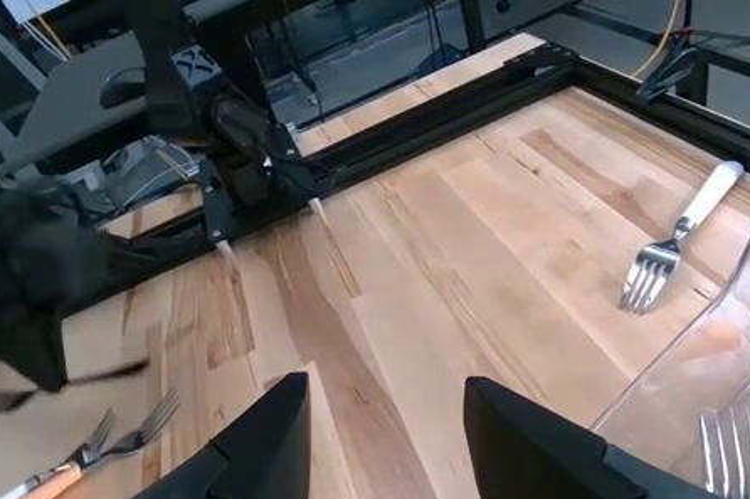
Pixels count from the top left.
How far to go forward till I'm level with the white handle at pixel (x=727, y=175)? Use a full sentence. Along the gripper's pointing direction, the white handle at pixel (x=727, y=175) lies ahead of the fingertips by 32.1 centimeters.
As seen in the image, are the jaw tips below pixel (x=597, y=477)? Nope.
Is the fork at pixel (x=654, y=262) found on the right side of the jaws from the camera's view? Yep
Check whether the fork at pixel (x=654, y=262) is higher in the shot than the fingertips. Yep.
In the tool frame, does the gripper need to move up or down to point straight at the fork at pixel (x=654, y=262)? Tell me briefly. Move down.
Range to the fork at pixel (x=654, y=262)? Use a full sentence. The distance between the lens and the fork at pixel (x=654, y=262) is 37.1 centimeters.
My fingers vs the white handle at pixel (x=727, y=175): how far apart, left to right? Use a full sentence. The lateral move that lines the hand up with the white handle at pixel (x=727, y=175) is 27.4 centimeters to the right.
